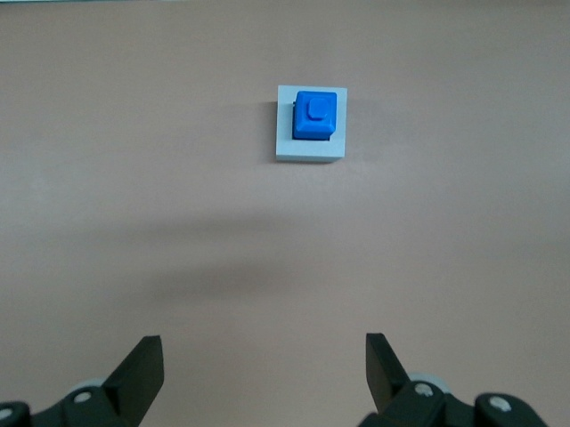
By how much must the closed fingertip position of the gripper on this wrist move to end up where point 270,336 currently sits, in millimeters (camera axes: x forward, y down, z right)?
(378, 138, -19)

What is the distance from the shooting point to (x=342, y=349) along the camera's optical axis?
1.766ft

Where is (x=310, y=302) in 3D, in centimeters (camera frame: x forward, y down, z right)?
(53.3, 13.7, 3.3)

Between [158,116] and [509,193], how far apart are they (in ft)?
1.81

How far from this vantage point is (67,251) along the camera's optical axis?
0.51 metres

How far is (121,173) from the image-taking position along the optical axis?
20.10 inches

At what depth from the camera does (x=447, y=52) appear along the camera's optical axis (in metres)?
0.52

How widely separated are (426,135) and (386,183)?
95mm

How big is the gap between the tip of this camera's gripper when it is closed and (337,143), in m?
0.33

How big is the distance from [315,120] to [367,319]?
324mm

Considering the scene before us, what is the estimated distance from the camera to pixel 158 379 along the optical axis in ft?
0.44

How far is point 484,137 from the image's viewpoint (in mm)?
528

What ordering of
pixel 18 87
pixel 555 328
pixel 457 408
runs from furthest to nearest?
pixel 555 328 → pixel 18 87 → pixel 457 408

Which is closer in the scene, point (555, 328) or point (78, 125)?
point (78, 125)

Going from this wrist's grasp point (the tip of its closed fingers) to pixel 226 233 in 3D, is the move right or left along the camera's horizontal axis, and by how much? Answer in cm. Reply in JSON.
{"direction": "left", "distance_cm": 8.5}

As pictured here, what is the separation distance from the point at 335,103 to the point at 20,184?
47.3cm

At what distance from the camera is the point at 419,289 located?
21.18 inches

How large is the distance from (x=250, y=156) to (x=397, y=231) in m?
0.25

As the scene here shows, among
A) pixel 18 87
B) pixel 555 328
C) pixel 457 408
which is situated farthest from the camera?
pixel 555 328

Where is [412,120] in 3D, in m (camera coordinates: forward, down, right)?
(0.523, -0.143, 0.189)

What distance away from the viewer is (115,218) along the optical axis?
0.51 m

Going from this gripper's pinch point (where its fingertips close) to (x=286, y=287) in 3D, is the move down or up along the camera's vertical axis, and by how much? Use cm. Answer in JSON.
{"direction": "down", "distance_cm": 6.1}

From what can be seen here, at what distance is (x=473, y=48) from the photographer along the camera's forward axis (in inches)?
20.46

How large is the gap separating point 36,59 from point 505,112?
709 millimetres

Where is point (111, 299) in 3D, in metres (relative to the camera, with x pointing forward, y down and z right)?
(0.521, 0.130, -0.271)

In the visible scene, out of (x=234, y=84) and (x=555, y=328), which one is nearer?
(x=234, y=84)
